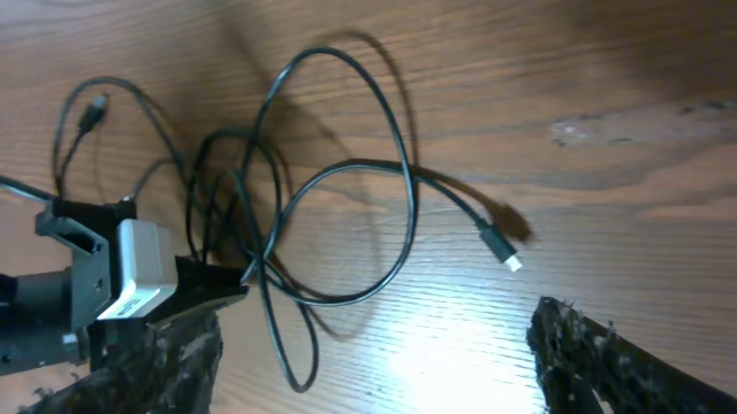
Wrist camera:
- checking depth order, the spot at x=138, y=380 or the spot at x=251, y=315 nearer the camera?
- The spot at x=138, y=380
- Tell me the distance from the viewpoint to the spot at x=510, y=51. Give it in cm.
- Approx. 20.8cm
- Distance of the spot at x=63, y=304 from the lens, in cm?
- Approx. 21.9cm
